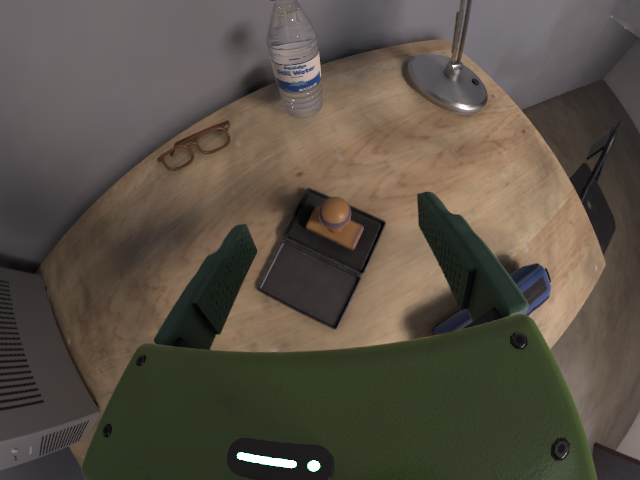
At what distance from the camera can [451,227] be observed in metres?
0.094

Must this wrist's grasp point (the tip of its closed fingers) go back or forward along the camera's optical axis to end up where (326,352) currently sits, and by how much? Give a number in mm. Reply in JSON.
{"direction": "back", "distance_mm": 98}

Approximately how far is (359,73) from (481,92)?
0.784ft

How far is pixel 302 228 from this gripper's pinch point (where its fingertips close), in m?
0.154

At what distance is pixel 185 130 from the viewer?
36.7 cm

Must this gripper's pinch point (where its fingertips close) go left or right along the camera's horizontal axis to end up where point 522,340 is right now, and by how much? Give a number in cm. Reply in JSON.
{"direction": "right", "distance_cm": 3.3}

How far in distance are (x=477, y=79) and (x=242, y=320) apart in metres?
0.594

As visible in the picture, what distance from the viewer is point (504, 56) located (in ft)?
1.821

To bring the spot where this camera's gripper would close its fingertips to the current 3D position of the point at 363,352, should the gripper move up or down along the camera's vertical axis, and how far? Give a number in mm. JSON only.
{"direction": "down", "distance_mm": 32}

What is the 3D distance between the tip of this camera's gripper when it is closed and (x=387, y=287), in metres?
0.175

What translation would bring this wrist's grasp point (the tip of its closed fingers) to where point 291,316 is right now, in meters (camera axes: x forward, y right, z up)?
(0.142, -0.042, -0.103)

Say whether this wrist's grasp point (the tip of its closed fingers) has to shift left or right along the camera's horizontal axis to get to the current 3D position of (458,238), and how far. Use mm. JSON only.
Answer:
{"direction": "right", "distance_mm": 48}

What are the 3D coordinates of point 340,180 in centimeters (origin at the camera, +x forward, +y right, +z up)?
(32.4, 2.8, 8.1)

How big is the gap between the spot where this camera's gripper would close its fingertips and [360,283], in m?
0.164

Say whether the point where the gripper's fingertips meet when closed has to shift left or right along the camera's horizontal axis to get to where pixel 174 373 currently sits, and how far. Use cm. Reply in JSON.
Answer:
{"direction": "left", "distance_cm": 4.3}

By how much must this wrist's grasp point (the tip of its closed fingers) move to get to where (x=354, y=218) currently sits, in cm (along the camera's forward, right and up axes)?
(15.0, 3.5, 1.7)

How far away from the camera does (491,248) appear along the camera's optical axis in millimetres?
289

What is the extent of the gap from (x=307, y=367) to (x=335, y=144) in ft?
1.105

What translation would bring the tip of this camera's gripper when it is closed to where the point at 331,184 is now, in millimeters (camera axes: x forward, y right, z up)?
(177, 9, 65)

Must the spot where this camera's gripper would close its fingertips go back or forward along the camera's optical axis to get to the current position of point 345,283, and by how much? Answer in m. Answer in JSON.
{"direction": "forward", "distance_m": 0.144}
